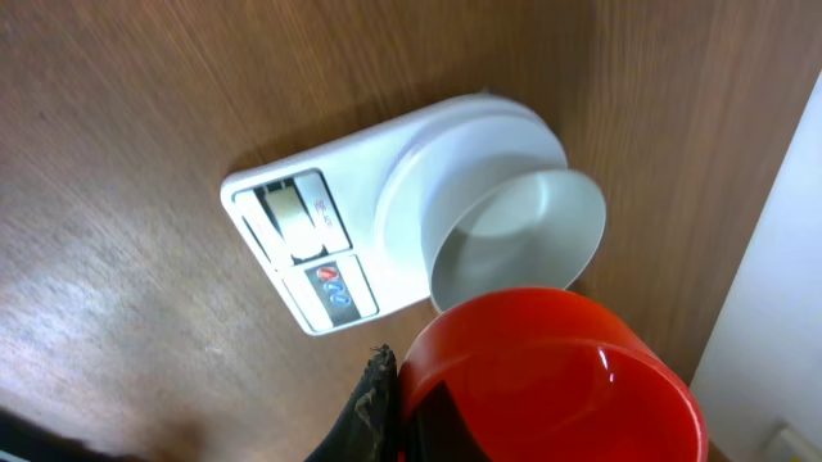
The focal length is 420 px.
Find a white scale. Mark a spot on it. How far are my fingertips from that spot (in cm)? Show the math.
Where the fingertips would meet: pixel (407, 379), depth ≈ 9.5 cm
White scale: pixel (329, 209), depth ≈ 26.4 cm
Forward = object depth - fingertip depth = 26.4 - 9.5 = 16.9 cm
Right of the fingertips ≈ -5.1 cm
Down from the fingertips ≈ -4.8 cm
Straight-line distance = √(forward² + right² + down²) = √(16.9² + (-5.1)² + (-4.8)²) = 18.3 cm
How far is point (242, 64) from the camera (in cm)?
21.9
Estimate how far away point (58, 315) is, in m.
0.265
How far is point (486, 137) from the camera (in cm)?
25.0
